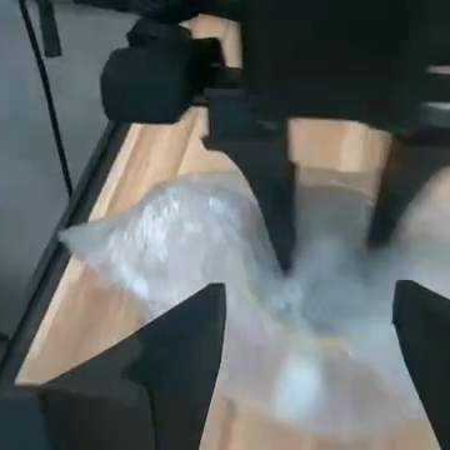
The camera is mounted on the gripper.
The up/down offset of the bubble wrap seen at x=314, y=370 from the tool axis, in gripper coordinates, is 3.1 in down.
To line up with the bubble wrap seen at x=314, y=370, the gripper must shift right.
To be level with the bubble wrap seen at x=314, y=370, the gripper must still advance 2.5 in.
